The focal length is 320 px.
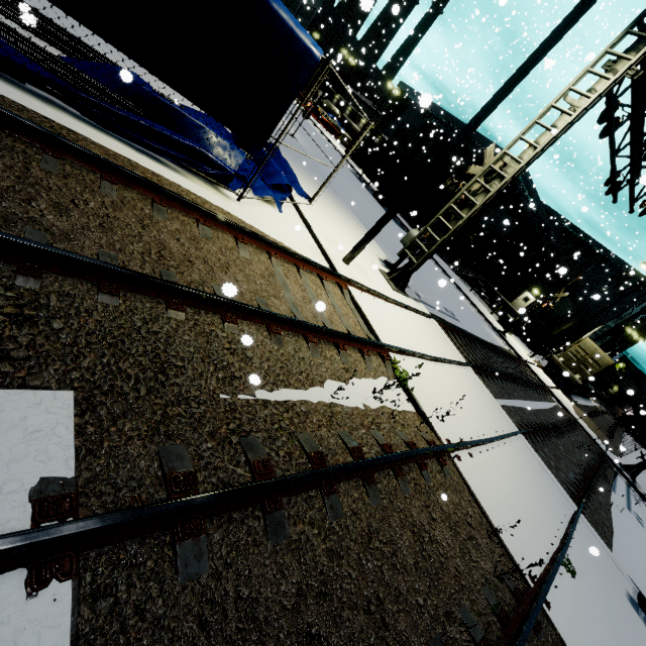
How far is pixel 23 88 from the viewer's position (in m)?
4.64

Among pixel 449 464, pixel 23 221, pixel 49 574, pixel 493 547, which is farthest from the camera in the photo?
pixel 449 464

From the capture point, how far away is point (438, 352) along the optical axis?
938 cm

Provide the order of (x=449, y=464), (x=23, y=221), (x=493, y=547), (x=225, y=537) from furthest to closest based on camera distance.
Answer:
(x=449, y=464) > (x=493, y=547) > (x=23, y=221) > (x=225, y=537)

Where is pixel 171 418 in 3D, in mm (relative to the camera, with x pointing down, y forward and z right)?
(817, 2766, -1301)

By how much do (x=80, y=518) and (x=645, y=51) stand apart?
41.8 ft

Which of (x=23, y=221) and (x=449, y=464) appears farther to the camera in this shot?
(x=449, y=464)

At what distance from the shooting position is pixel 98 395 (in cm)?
254

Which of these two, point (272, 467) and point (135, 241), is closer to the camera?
point (272, 467)

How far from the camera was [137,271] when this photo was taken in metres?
3.54

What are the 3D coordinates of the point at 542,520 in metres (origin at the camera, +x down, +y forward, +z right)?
(3.88, 6.35, 4.31)

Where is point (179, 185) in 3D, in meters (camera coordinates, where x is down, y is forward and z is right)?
(-2.49, 5.83, -2.60)

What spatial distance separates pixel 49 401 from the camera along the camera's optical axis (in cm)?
228

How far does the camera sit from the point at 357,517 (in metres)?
3.31

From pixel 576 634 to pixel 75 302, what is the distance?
294 inches

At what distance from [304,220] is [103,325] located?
7.48 metres

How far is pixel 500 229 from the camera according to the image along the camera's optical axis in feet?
122

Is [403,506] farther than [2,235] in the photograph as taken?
Yes

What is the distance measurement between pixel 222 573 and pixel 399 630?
1.76 metres

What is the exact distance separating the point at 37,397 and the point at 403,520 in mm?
3735

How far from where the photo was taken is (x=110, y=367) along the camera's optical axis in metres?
2.71

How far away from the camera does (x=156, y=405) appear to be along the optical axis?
278 centimetres

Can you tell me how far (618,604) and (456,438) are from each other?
4.32 meters
